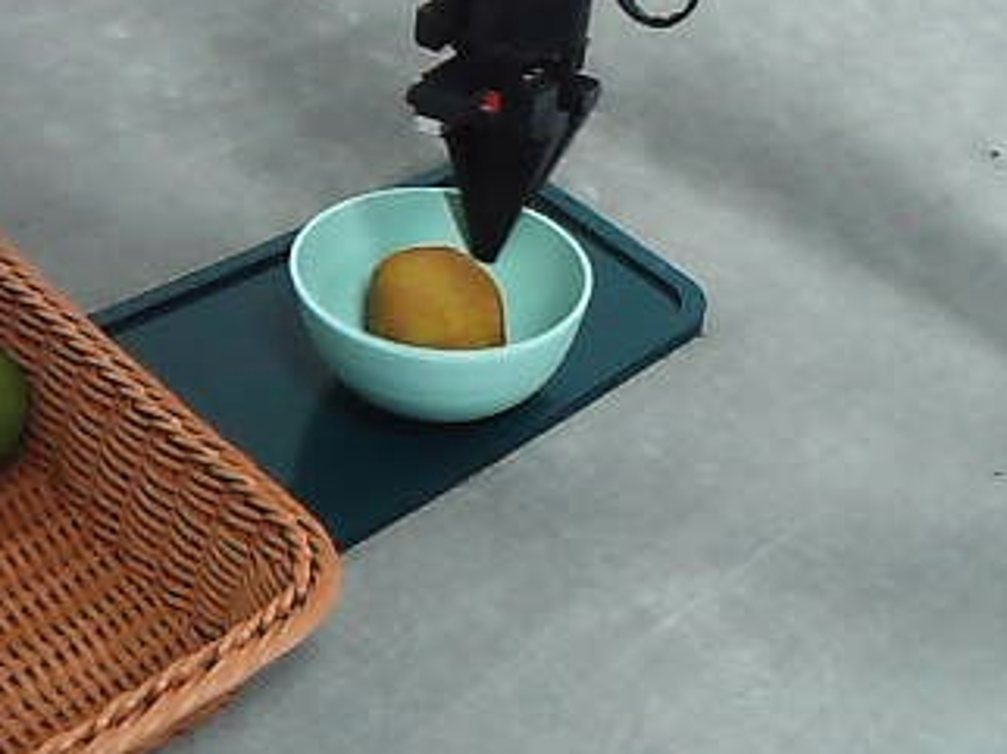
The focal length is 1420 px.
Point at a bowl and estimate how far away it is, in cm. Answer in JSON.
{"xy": [348, 276], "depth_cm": 60.0}
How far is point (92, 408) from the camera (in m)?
0.50
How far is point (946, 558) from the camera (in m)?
0.58
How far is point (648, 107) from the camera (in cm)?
79.0
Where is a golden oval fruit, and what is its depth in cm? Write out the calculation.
Pixel: (433, 295)
Opposite edges: (367, 297), (501, 297)
Apparent size = 501 − 367 = 134 px
Real size ≈ 5.5 cm
Depth = focal length × real size / apparent size = 1420 × 5.5 / 134 = 58.3 cm
